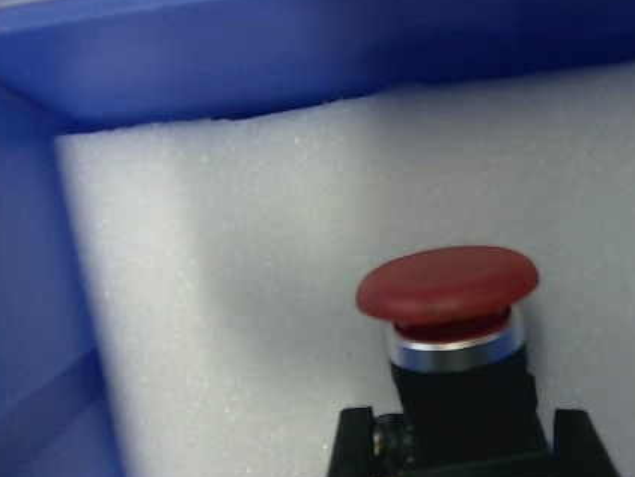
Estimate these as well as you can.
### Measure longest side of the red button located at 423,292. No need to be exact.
4 cm

